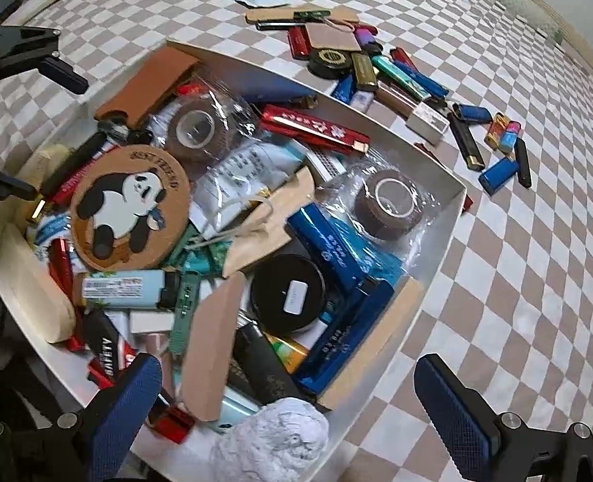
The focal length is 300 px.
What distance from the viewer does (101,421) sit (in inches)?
2.27

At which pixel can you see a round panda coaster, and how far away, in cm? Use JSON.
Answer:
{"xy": [131, 207], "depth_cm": 18.4}

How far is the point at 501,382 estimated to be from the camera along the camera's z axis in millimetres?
198

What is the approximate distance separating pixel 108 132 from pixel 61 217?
0.09 metres

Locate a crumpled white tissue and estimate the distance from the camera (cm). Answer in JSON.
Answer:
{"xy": [272, 446], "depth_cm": 12.5}

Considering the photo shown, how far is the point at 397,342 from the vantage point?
0.16m

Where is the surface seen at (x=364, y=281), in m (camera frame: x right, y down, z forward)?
(0.041, 0.024, 0.179)

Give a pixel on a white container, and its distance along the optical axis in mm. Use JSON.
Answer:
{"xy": [442, 247], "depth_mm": 182}

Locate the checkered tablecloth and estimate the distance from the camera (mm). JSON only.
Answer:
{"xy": [530, 276], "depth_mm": 242}

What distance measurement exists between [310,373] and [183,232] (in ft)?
0.41

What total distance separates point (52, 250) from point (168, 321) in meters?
0.11

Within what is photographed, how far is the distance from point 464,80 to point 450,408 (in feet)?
1.47

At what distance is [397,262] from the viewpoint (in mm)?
205

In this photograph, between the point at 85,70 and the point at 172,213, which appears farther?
the point at 85,70

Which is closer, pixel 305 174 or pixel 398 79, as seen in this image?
pixel 305 174

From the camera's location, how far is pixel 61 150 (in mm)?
205

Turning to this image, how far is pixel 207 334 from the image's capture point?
16.3cm

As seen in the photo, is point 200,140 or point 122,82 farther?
point 122,82

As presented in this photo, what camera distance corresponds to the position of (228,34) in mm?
327

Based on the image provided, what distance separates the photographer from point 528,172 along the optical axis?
289 mm

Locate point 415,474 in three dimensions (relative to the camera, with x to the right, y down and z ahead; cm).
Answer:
(9.1, 17.2, 16.1)
